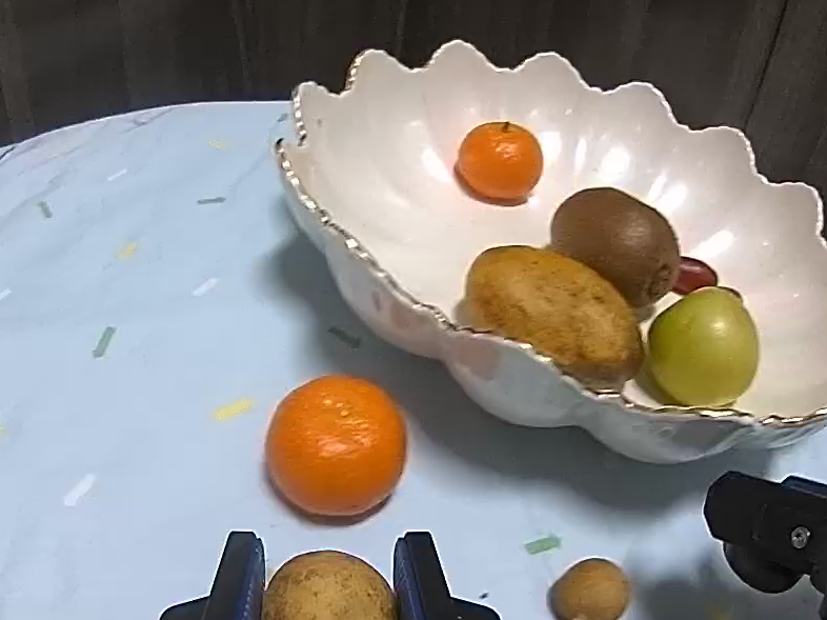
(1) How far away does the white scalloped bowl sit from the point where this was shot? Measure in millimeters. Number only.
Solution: 308
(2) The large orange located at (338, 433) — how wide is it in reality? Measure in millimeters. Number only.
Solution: 42
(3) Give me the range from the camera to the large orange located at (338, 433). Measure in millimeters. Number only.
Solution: 188
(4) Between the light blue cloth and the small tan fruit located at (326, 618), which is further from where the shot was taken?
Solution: light blue cloth
